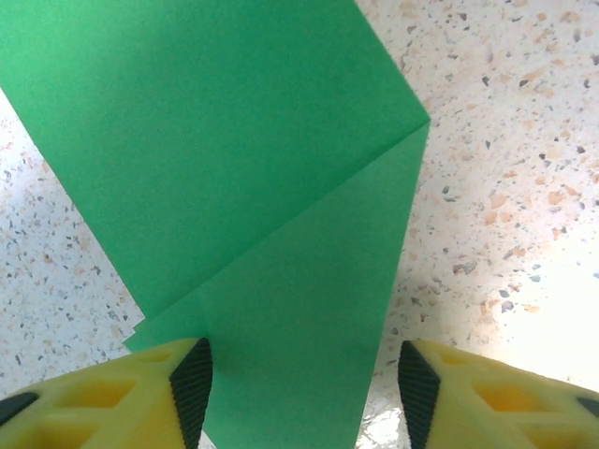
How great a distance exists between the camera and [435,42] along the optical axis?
0.101 metres

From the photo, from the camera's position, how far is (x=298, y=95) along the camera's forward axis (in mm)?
101

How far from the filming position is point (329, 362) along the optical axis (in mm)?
107

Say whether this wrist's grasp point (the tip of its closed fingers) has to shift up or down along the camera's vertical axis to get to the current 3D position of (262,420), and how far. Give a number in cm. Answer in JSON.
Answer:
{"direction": "down", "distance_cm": 2.7}

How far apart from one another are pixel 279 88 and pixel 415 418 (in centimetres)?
9.0

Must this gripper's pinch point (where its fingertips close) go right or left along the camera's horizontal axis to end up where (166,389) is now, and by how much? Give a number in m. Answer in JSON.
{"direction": "left", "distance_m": 0.026}

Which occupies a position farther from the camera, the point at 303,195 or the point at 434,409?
the point at 303,195

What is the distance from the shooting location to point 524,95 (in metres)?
0.095

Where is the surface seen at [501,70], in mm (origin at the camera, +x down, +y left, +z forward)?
(-41, -54, 96)

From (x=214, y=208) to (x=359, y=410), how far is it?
0.244 ft

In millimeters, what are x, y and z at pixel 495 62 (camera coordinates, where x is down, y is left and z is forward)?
(-43, -52, 96)

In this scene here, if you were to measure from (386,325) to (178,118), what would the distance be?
88 millimetres

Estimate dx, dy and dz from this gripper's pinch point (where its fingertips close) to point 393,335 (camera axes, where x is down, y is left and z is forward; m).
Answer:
(-0.001, -0.026, 0.014)

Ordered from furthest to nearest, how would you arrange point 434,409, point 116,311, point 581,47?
point 116,311 > point 581,47 > point 434,409

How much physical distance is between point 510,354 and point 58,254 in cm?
16.1

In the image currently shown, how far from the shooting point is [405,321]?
106 mm

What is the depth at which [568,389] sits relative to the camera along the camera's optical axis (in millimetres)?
65

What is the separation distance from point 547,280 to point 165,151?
11.5cm

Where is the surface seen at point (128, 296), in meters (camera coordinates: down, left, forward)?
(0.027, 0.063, 0.134)

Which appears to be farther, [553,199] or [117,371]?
[553,199]

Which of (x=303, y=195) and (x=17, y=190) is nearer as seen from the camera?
(x=303, y=195)

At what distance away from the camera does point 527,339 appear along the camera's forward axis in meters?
0.097

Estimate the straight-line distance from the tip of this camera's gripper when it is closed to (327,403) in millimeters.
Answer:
26

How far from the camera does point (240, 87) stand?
0.104 m

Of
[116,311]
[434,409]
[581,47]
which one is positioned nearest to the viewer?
[434,409]

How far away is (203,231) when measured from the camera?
0.375 ft

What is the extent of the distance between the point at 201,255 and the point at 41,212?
0.080 m
